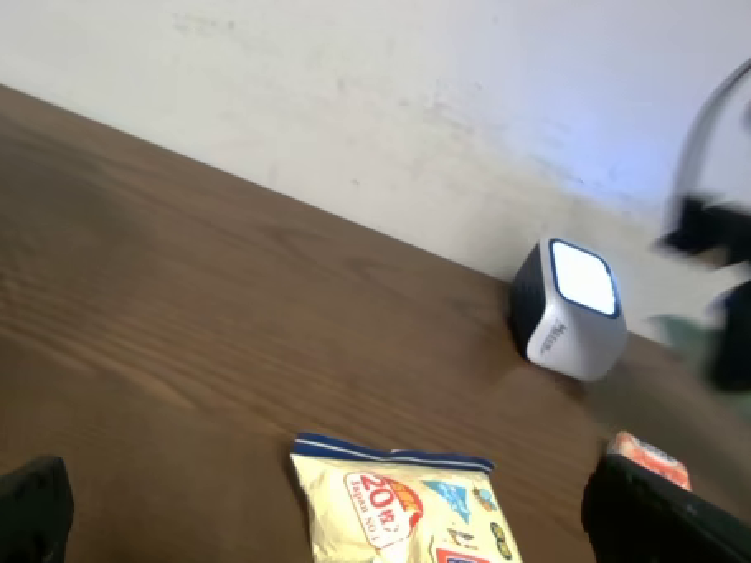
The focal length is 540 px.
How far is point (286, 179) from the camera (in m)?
0.601
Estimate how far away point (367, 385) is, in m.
0.391
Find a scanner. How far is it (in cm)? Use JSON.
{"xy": [568, 309], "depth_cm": 48.1}
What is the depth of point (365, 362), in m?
0.412
